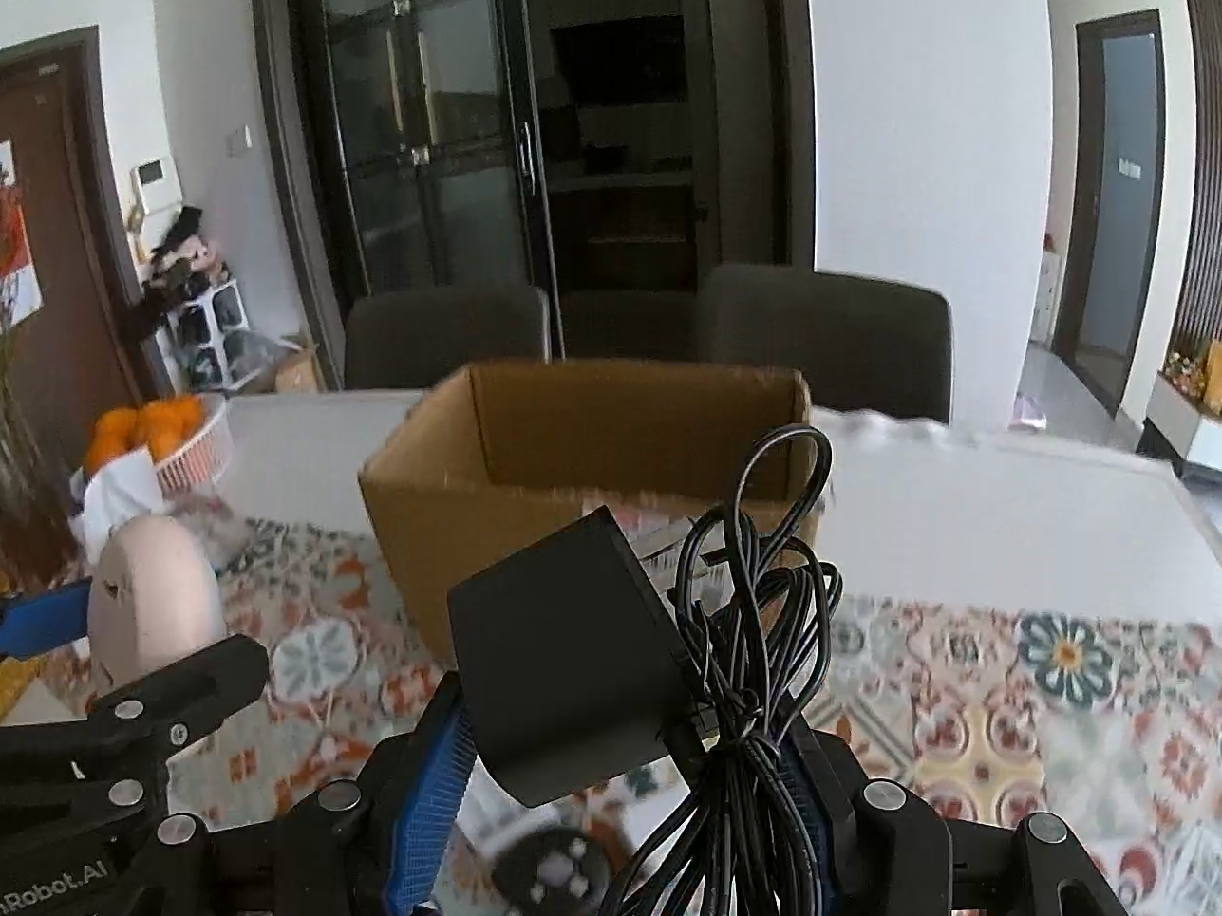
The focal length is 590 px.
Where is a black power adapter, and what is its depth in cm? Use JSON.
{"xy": [569, 652], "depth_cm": 10.6}
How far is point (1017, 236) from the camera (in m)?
1.037
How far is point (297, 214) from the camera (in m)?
1.484
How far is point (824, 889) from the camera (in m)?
0.065
